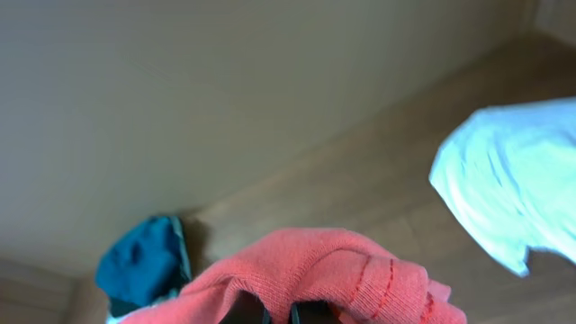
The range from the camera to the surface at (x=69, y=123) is 0.602 m.
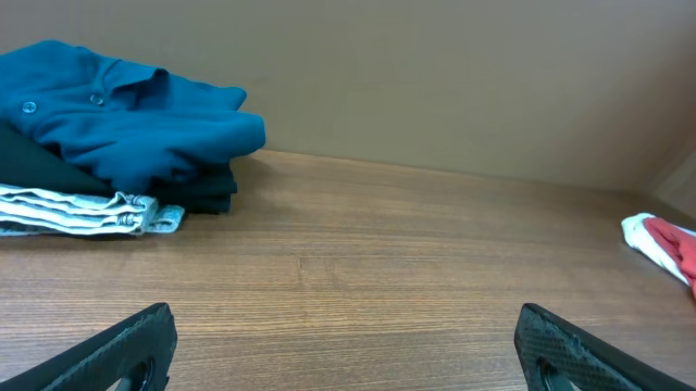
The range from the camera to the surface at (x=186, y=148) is 0.333 m.
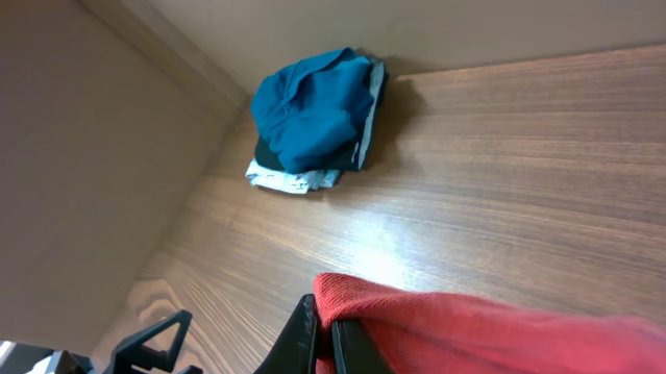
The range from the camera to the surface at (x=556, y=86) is 0.448 m.
